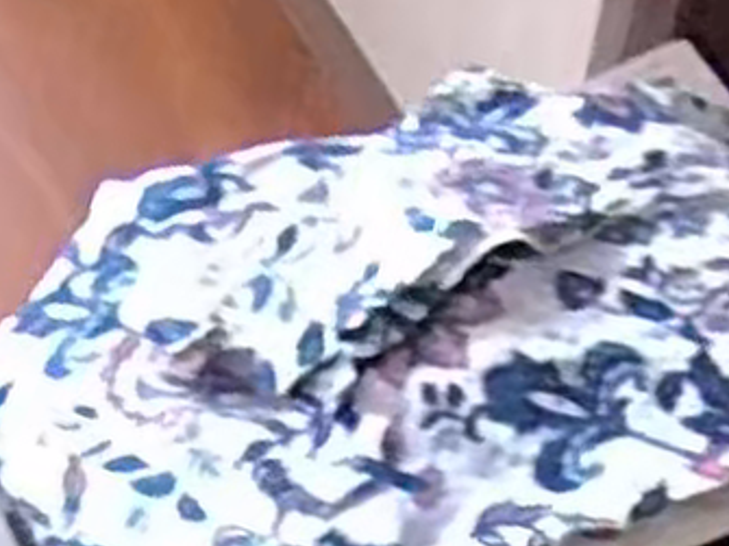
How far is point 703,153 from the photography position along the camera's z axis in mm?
511

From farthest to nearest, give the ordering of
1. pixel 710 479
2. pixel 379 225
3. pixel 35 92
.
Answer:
pixel 35 92 > pixel 379 225 > pixel 710 479

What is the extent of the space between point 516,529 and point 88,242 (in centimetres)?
17.0

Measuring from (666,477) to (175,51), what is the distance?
0.673 m

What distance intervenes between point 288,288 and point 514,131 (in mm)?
90

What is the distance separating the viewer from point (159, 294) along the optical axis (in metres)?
0.497

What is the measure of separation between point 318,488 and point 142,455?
0.174 feet

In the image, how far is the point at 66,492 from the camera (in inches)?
18.12

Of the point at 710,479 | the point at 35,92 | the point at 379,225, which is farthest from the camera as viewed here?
the point at 35,92

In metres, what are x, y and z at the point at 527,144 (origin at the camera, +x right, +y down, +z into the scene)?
(0.050, -0.039, 0.512)

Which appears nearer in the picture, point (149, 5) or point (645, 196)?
point (645, 196)

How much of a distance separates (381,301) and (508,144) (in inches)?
2.88

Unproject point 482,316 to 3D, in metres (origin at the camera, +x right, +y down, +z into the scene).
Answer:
(0.034, 0.013, 0.477)

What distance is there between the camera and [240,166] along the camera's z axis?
0.527 metres

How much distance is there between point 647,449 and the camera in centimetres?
45.0

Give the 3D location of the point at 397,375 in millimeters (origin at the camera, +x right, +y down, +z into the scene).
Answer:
(9, 30, 472)

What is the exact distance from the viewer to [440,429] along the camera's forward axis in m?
0.467

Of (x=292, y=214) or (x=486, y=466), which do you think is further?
(x=292, y=214)

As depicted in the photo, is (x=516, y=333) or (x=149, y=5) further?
(x=149, y=5)

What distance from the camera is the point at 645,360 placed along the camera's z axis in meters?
0.460

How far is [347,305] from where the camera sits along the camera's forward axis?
475mm

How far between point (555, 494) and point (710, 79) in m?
0.238

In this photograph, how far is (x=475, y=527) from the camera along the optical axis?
1.480 feet
